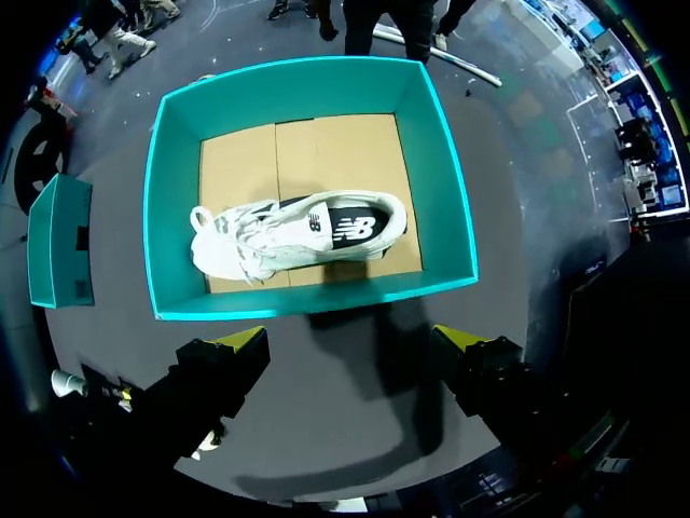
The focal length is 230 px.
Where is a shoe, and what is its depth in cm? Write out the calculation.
Location: (257, 240)
Edges: (294, 199), (302, 266)
Apparent size = √((302 − 294)² + (266 − 199)²) = 67 px
Real size ≈ 7.4 cm
Distance from the camera = focal length × real size / apparent size = 230 × 7.4 / 67 = 25.4 cm
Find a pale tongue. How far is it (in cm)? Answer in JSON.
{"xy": [309, 231], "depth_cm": 24.2}
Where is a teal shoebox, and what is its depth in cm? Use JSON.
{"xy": [276, 92], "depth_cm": 25.9}
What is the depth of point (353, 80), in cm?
26.2
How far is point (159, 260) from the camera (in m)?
0.20
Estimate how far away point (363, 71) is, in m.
0.24
